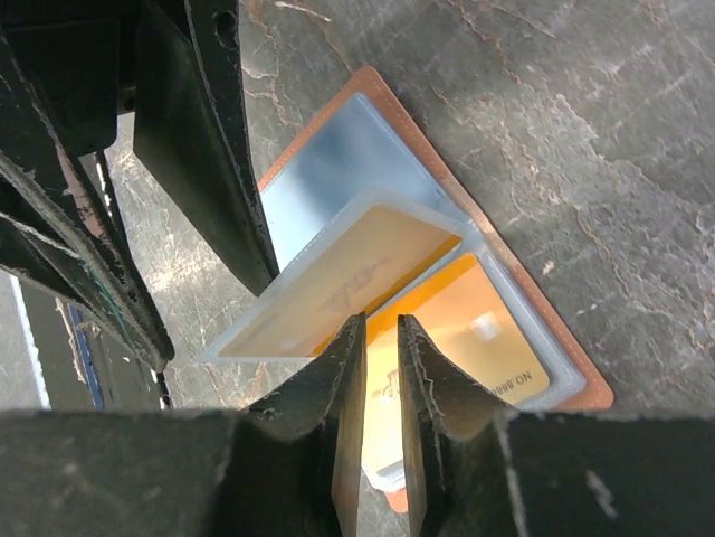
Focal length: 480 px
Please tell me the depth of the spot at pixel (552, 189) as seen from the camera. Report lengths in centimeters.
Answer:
16.8
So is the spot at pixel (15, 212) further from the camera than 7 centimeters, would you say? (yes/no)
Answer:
Yes
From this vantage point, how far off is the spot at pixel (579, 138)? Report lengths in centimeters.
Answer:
16.2
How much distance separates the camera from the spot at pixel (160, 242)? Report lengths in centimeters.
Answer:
28.0
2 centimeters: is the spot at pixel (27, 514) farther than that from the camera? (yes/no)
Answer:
Yes
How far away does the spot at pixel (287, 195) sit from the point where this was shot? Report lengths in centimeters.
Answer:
22.9
